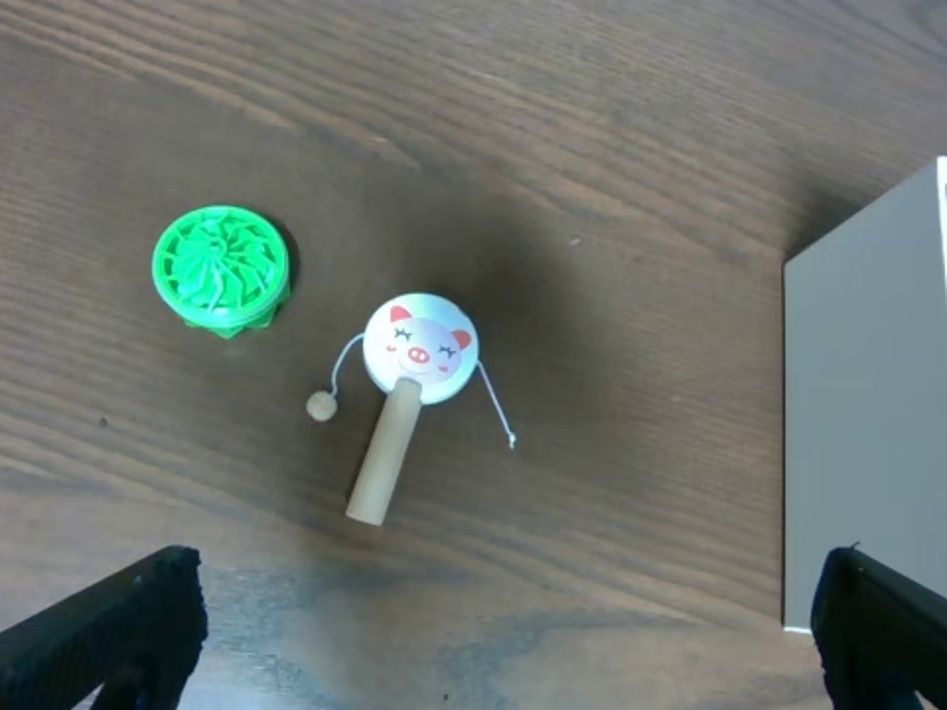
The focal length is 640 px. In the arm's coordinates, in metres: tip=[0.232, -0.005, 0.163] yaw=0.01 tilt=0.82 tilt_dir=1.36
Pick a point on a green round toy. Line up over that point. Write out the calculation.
Green round toy: pixel (221, 255)
Going straight down, the gripper lands at: (397, 582)
Error right in the image ≈ -0.079 m
Error up in the image ≈ 0.122 m
Image right, in the arm's axes = (cos(yaw), sin(yaw)) = (cos(0.01), sin(0.01)) = (1.000, 0.010)
Image up, in the arm's axes = (-sin(yaw), cos(yaw)) = (-0.010, 1.000)
Move = error right × image right + error up × image up = -0.079 × (1.000, 0.010) + 0.122 × (-0.010, 1.000) = (-0.080, 0.121) m
Target = tip + move = (0.232, -0.005) + (-0.080, 0.121) = (0.152, 0.116) m
Length of the move = √((-0.080)² + 0.121²) = 0.145 m
Lined up before the move (within 0.02 m)? 0.145 ≥ 0.02, so no
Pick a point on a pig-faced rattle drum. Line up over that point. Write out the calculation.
Pig-faced rattle drum: pixel (419, 336)
Going straight down, the gripper lands at: (397, 582)
Error right in the image ≈ 0.002 m
Error up in the image ≈ 0.101 m
Image right, in the arm's axes = (cos(yaw), sin(yaw)) = (cos(0.01), sin(0.01)) = (1.000, 0.010)
Image up, in the arm's axes = (-sin(yaw), cos(yaw)) = (-0.010, 1.000)
Move = error right × image right + error up × image up = 0.002 × (1.000, 0.010) + 0.101 × (-0.010, 1.000) = (0.001, 0.101) m
Target = tip + move = (0.232, -0.005) + (0.001, 0.101) = (0.233, 0.096) m
Length of the move = √(0.001² + 0.101²) = 0.101 m
Lined up before the move (within 0.02 m)? 0.101 ≥ 0.02, so no
